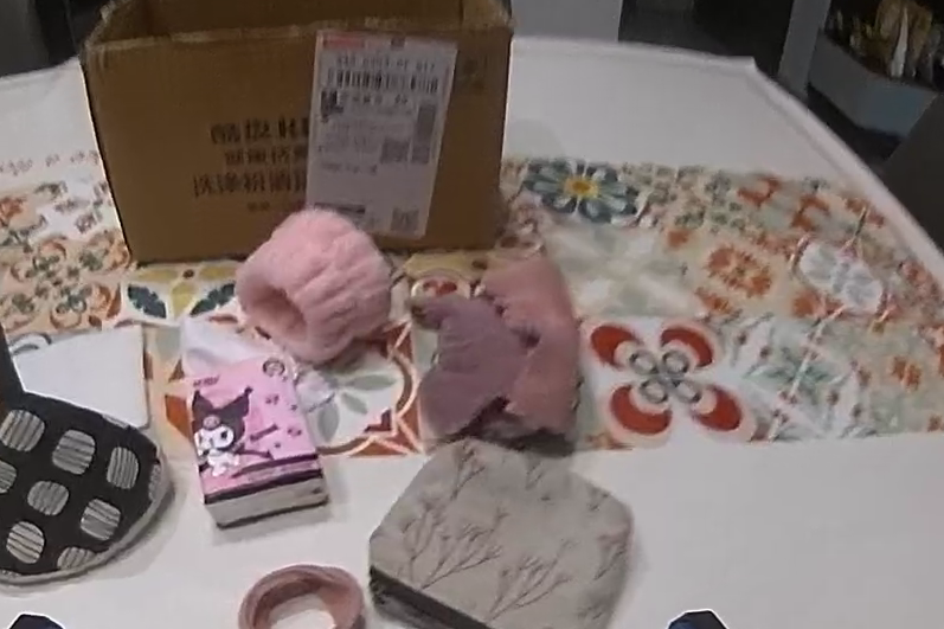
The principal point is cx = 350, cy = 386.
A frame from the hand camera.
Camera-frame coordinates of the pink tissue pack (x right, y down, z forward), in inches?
(-1.8, 0.9, 12.0)
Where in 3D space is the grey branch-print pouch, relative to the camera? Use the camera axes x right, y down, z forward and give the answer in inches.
(2.3, 2.3, 11.4)
